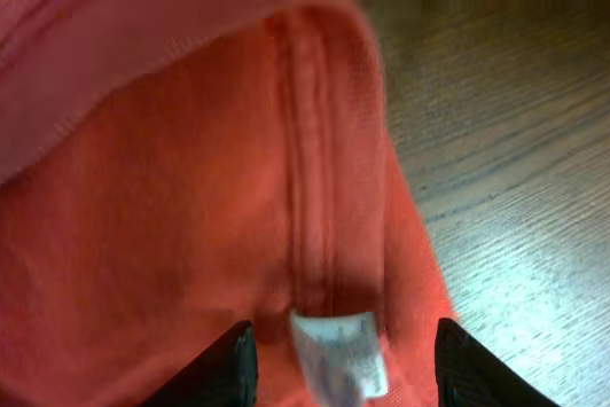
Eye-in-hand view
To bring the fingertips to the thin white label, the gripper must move 0.1 cm to the left, 3.8 cm down and 2.9 cm forward.
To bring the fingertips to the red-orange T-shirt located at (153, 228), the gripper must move 6.7 cm to the left, 1.0 cm up and 4.0 cm forward.
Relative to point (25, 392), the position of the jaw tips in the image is higher.
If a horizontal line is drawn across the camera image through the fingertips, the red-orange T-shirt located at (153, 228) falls above it.
